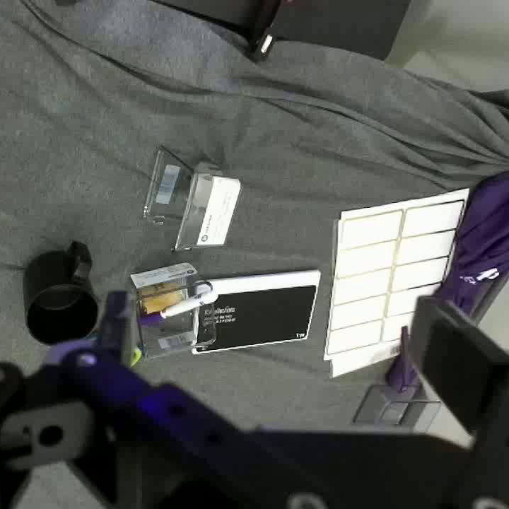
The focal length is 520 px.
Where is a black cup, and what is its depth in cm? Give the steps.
Pixel: (60, 301)
Endpoints: (53, 252), (66, 340)
Apparent size = √((66 − 53)² + (340 − 252)²) = 89 px
True size ≈ 11.2 cm
Distance from the camera = focal length × true size / apparent size = 520 × 11.2 / 89 = 65.4 cm
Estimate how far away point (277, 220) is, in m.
0.736
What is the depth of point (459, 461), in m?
0.087
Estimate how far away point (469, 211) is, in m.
0.829
